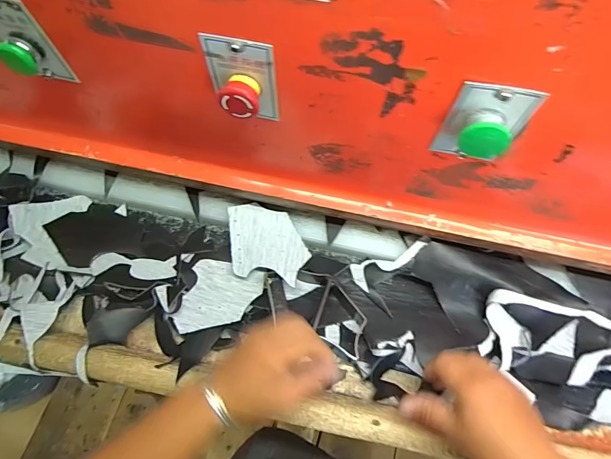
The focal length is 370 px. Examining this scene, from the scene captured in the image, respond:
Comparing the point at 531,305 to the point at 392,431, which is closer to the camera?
the point at 392,431

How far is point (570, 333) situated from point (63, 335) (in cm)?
61.4

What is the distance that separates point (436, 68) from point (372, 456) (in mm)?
1233

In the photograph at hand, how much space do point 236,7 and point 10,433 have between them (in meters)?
1.70

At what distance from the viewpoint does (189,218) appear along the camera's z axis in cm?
56.7

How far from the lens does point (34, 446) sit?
1.12 m

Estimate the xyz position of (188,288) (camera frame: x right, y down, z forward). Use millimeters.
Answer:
(-156, 78, 497)

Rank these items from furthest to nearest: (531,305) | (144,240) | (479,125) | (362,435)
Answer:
1. (144,240)
2. (531,305)
3. (362,435)
4. (479,125)

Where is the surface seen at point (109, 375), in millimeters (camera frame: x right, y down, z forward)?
(-224, 167, 426)

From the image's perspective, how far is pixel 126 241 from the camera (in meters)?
0.54

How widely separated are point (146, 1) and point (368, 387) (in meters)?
0.46

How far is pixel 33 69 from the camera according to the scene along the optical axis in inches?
13.86

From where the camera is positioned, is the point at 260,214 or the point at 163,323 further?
the point at 260,214

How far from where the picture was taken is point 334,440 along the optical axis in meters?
1.19

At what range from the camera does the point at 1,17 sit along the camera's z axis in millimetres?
329

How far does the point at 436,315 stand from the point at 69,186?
0.56 m

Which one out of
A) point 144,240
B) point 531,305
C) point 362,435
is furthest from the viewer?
point 144,240

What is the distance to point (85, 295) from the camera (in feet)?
1.60

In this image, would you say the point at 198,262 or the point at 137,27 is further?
the point at 198,262

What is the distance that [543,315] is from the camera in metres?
0.47

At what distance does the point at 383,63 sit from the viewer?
28.5 cm

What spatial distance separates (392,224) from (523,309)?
19.8 centimetres

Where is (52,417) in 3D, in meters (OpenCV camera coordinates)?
(-0.769, 0.571, 1.130)
